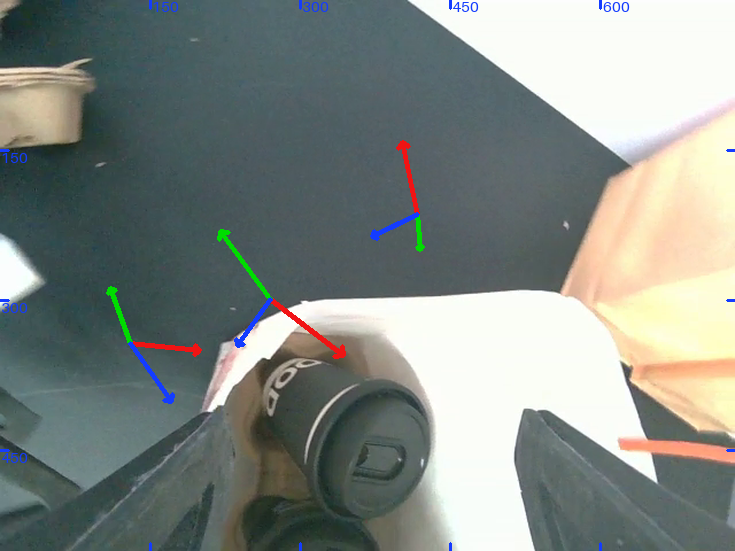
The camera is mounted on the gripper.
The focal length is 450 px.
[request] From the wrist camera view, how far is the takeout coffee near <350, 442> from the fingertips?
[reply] 16.6 cm
